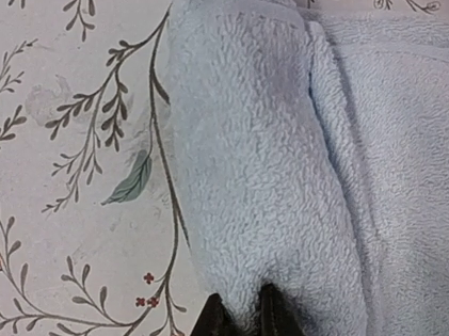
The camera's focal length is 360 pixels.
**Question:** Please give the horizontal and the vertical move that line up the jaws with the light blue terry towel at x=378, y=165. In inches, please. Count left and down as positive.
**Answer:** (-2, -1)

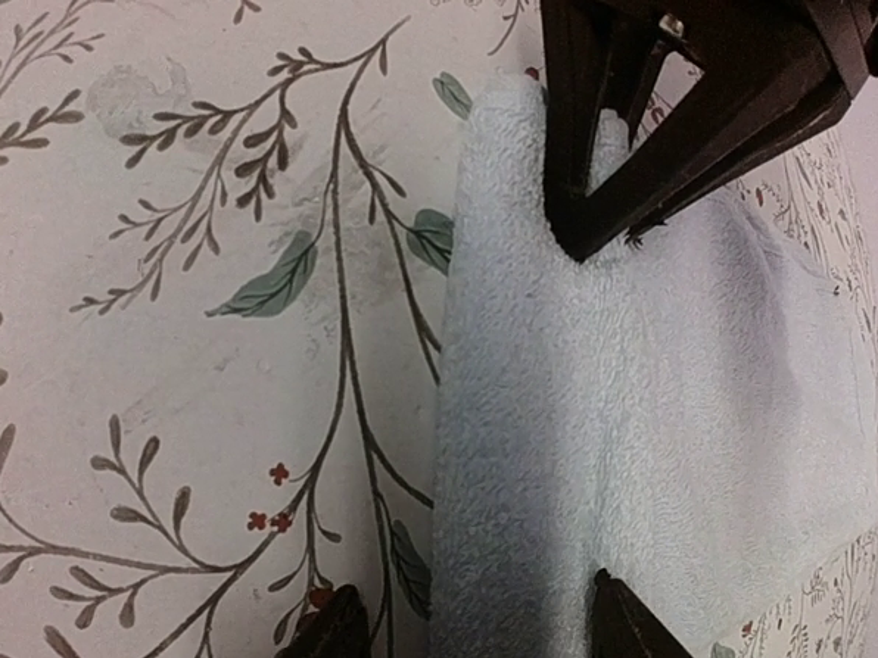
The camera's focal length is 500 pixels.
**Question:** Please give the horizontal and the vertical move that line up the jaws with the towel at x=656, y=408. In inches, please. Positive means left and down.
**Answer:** (-2, 0)

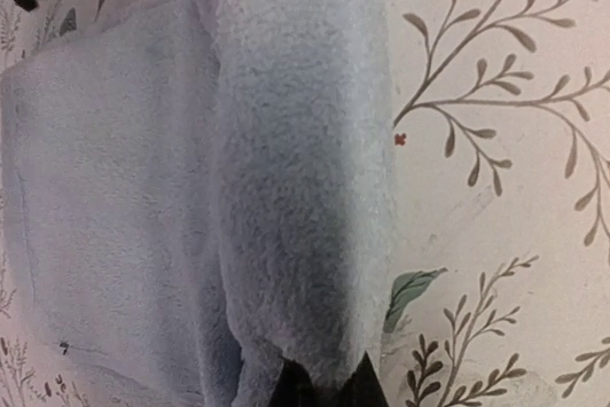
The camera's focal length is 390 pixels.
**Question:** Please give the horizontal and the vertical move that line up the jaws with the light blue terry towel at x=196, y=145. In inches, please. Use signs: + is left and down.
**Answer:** (2, -2)

